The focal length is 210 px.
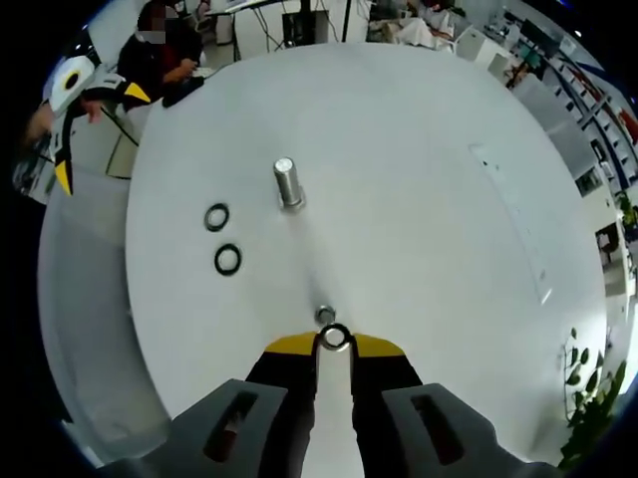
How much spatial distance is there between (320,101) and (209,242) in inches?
10.54

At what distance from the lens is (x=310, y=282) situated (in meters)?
0.20

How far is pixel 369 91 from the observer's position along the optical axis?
29.9 cm

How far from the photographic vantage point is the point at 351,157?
9.83 inches

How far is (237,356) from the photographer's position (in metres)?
0.18

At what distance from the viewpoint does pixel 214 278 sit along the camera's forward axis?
20.3 cm

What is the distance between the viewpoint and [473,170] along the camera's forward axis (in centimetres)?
25.6

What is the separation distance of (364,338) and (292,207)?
15.5cm

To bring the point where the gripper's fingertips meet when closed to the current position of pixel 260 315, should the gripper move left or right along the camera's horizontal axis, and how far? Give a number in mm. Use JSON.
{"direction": "left", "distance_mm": 69}

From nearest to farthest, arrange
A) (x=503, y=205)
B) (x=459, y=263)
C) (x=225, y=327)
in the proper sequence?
1. (x=225, y=327)
2. (x=459, y=263)
3. (x=503, y=205)

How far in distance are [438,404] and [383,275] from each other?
0.547 ft

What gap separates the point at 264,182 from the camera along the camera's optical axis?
23.6 cm

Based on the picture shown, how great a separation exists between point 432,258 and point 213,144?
1.081 feet

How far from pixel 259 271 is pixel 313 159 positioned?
14.7 centimetres

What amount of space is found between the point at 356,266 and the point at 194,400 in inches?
9.86

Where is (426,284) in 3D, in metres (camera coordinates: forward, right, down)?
(0.207, 0.107, 0.044)

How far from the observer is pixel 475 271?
21.2 cm

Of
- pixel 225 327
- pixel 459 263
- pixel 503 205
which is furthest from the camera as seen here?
pixel 503 205

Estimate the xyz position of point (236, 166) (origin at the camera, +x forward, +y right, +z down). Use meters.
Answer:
(0.243, -0.116, -0.099)

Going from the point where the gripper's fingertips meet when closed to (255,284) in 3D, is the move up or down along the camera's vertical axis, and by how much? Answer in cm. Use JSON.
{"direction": "up", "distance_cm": 2.1}

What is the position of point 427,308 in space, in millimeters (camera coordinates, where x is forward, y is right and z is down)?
(200, 107, 69)

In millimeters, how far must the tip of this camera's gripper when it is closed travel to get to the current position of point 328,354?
75

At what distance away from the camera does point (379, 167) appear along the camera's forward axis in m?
0.25

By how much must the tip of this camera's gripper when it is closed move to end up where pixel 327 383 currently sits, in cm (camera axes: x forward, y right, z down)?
(5.1, -0.3, 7.7)

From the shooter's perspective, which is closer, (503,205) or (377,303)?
(377,303)

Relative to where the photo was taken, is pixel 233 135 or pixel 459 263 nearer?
pixel 459 263

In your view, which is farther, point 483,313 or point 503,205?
point 503,205
